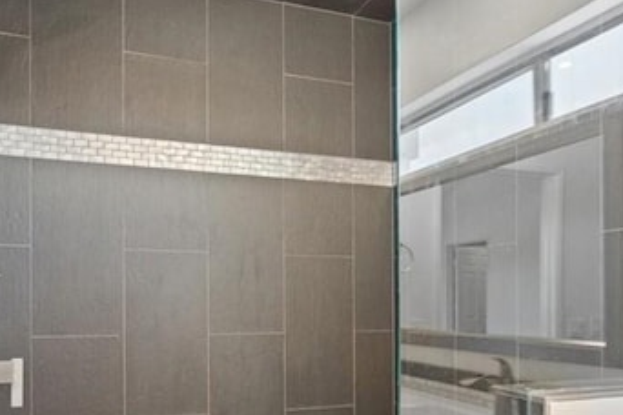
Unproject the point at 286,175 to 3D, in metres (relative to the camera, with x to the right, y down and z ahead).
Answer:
(-0.10, -0.12, 2.44)

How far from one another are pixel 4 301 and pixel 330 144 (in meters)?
1.35

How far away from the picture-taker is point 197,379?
2.21 m

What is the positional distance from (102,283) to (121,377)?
335 millimetres

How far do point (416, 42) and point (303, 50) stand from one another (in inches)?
48.4

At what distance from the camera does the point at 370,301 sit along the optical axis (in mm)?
2543

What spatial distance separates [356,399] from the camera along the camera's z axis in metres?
2.47

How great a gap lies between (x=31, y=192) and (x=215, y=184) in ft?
2.11

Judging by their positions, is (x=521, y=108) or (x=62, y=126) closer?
(x=521, y=108)

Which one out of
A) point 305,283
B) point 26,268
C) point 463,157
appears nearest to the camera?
point 463,157

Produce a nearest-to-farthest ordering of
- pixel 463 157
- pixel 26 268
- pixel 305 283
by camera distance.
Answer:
pixel 463 157
pixel 26 268
pixel 305 283

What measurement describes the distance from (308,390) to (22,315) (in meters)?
1.09

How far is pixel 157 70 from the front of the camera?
2264 mm

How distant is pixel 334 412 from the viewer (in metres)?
2.43

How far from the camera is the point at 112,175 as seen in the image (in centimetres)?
216

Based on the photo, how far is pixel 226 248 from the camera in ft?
7.58

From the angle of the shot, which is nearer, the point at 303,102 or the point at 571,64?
the point at 571,64

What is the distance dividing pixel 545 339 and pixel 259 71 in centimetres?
152

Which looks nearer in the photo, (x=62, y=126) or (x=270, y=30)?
(x=62, y=126)

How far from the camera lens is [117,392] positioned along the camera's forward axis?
2084mm

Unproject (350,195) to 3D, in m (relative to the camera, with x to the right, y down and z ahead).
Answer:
(0.16, -0.05, 2.56)

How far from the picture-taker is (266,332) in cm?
235

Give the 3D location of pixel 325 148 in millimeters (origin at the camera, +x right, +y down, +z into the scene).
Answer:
(52, -238, 2536)
